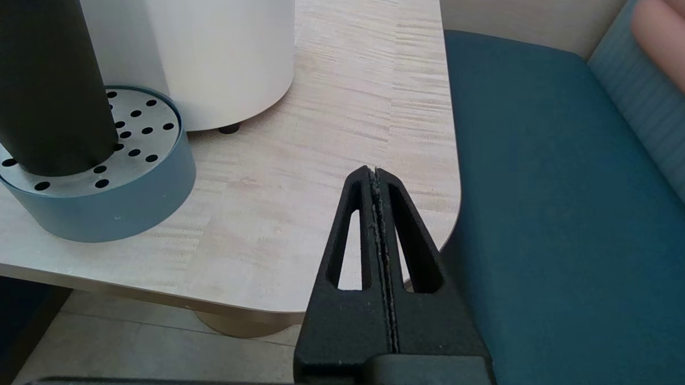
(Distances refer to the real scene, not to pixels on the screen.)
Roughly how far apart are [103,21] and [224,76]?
0.284 ft

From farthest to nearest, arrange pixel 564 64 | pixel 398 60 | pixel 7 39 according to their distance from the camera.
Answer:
pixel 564 64
pixel 398 60
pixel 7 39

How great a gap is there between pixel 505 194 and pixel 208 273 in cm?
62.9

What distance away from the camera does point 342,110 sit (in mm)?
384

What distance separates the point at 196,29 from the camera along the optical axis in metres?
0.261

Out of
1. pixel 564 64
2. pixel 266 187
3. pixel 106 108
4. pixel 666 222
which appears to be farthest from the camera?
pixel 564 64

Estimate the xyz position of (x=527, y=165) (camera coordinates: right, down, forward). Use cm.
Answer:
(39.5, -5.8, 78.5)

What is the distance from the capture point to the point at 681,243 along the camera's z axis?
2.252 ft

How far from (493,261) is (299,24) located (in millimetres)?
481

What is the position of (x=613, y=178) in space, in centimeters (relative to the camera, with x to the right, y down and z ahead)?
(58.3, -3.1, 78.7)

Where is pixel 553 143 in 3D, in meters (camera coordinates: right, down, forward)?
(0.485, -0.113, 0.844)

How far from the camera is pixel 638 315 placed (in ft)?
1.895

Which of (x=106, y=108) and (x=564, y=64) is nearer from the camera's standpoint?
(x=106, y=108)

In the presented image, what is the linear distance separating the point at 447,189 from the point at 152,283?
24.3 centimetres

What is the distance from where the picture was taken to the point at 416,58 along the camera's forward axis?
46.7 centimetres

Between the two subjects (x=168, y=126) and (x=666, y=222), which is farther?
(x=666, y=222)

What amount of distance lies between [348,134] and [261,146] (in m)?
0.084

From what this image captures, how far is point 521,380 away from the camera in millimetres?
492

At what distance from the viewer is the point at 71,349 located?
37.47 inches

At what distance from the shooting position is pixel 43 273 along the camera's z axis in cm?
24.0

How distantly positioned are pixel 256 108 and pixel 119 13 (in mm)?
126

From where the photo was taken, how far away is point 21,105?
190 millimetres

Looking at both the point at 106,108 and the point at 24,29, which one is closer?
the point at 24,29
